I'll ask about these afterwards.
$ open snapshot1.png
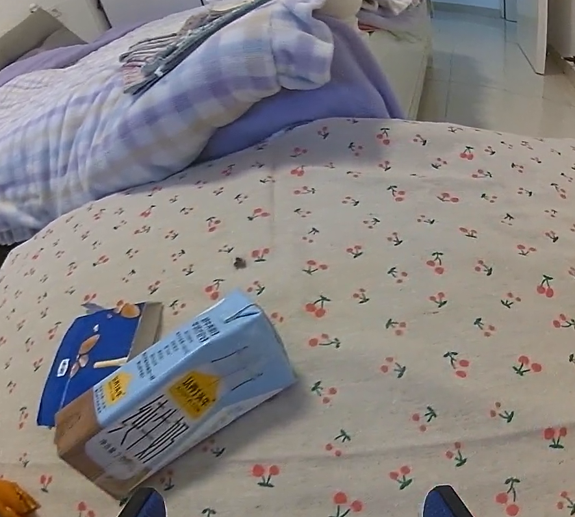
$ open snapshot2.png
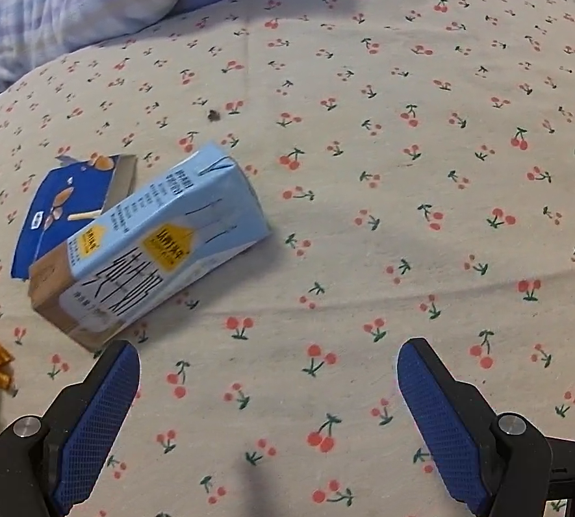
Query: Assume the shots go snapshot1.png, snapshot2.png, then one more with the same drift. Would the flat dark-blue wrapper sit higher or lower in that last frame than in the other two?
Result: higher
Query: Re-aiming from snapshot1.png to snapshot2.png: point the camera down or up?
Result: down
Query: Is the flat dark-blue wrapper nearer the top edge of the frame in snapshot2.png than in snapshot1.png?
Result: yes
